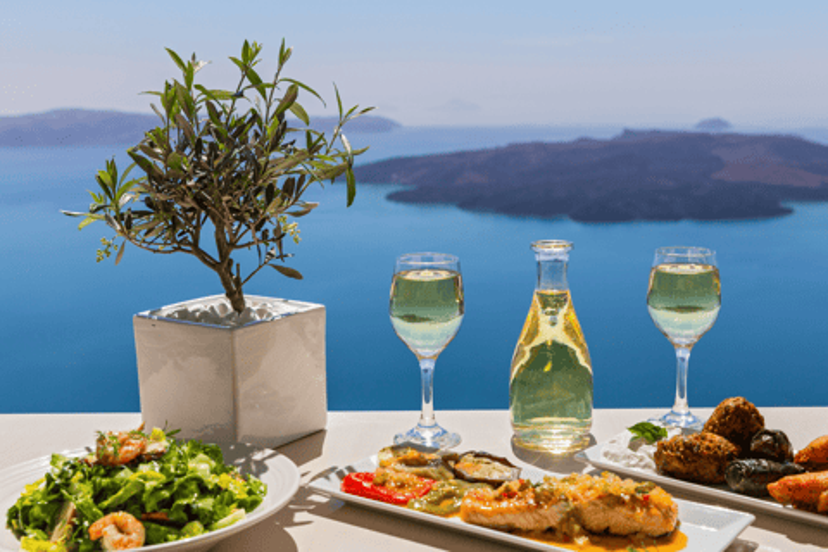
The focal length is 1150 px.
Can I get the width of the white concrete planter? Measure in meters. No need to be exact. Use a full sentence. The width of the white concrete planter is 0.13 metres.
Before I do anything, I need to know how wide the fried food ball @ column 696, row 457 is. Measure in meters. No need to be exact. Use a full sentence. The fried food ball @ column 696, row 457 measures 0.04 metres across.
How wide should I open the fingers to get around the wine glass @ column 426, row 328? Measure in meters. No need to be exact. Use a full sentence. The span of the wine glass @ column 426, row 328 from edge to edge is 0.06 metres.
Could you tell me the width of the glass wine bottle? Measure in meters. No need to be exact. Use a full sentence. Measured across, the glass wine bottle comes to 0.07 metres.
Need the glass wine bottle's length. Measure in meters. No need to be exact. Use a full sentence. The estimate for the length of the glass wine bottle is 0.19 metres.
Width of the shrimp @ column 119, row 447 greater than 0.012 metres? yep
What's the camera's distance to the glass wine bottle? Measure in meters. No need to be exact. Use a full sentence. Measured from the camera, the glass wine bottle is 1.05 metres away.
